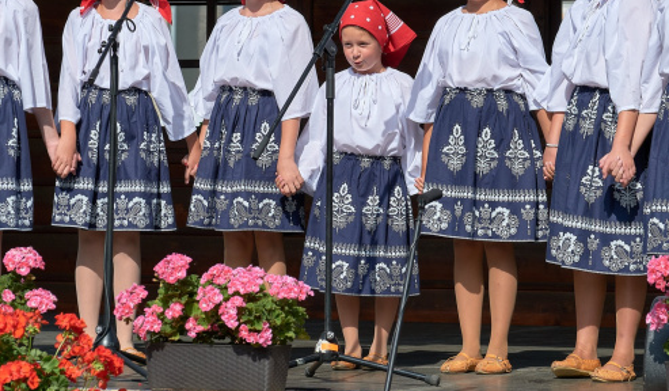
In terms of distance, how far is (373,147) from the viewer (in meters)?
11.5

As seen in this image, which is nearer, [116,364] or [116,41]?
[116,364]

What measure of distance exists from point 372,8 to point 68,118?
1.26 metres

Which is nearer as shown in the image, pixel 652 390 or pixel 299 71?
pixel 652 390

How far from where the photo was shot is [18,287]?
10.2 m

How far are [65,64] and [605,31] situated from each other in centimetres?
235

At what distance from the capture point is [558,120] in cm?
1100

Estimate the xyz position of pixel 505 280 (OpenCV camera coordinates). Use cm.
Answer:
(64, 32, 1122)

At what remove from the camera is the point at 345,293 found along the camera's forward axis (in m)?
11.5

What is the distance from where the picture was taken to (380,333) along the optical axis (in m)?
11.7

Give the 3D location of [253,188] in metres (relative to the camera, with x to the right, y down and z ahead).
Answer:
(-0.31, -0.03, 11.63)

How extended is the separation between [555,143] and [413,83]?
80 cm

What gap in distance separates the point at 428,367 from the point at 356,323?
1.36 feet

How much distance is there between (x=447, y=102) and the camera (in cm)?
1122

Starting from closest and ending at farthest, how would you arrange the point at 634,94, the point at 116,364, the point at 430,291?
the point at 116,364 → the point at 634,94 → the point at 430,291

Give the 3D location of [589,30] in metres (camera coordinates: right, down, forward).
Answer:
(0.90, -0.58, 10.69)

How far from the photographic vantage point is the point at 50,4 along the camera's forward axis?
17037 millimetres

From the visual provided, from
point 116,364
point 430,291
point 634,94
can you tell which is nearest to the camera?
point 116,364

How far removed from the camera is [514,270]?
37.2ft

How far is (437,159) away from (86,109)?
1.44m

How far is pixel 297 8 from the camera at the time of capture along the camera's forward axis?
16022mm

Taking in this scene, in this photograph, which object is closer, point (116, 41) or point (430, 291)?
point (116, 41)

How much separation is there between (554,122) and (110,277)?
1777mm
